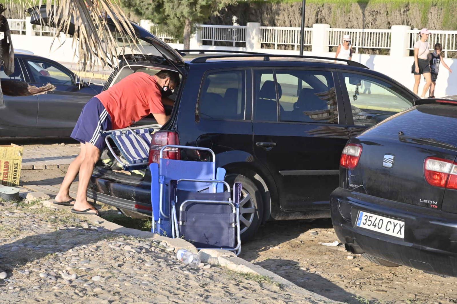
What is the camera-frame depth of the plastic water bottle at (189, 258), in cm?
950.8
